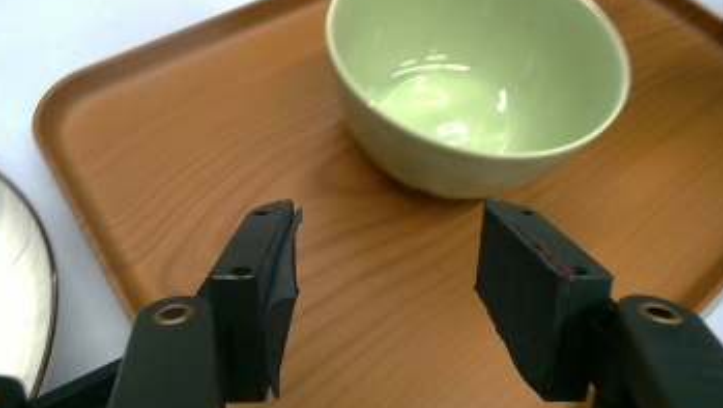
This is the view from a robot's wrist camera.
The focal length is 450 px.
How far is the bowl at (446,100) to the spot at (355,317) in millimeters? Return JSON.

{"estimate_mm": 126}

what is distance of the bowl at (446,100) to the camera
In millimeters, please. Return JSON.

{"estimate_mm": 243}

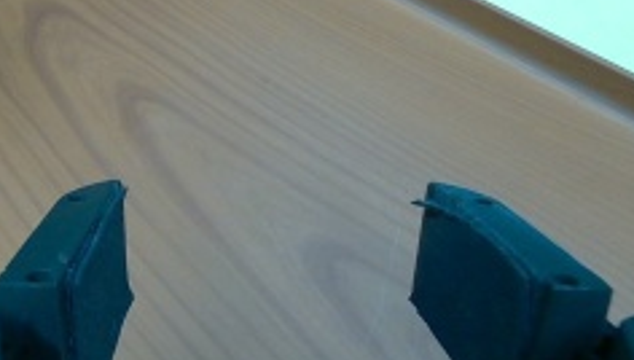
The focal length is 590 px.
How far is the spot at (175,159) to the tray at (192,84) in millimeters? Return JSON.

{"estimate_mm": 37}

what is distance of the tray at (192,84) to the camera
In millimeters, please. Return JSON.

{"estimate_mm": 225}

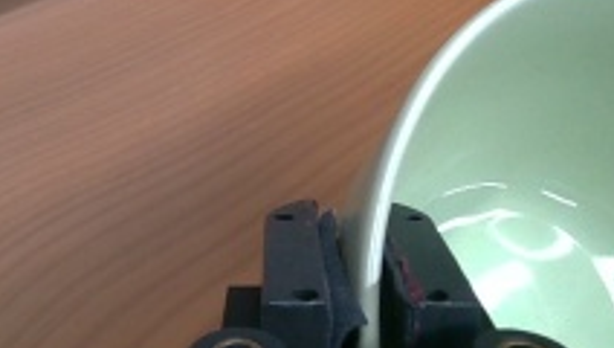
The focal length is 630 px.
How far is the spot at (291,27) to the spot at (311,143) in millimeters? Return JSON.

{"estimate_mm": 41}

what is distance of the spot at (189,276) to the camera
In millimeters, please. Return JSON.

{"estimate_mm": 165}

